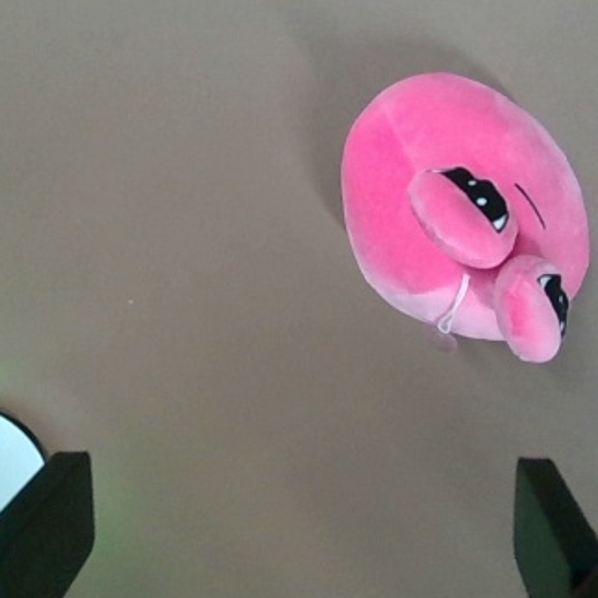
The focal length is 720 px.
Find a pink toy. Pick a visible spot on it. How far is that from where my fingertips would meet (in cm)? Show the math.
Where the fingertips would meet: pixel (304, 501), depth ≈ 16.4 cm
Pink toy: pixel (465, 221), depth ≈ 36.4 cm
Forward = object depth - fingertip depth = 36.4 - 16.4 = 20.0 cm
Right of the fingertips ≈ 6.9 cm
Down from the fingertips ≈ -6.7 cm
Straight-line distance = sqrt(forward^2 + right^2 + down^2) = sqrt(20.0^2 + 6.9^2 + (-6.7)^2) = 22.2 cm
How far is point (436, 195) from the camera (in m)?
0.372
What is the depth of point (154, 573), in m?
0.685
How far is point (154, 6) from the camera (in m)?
0.548
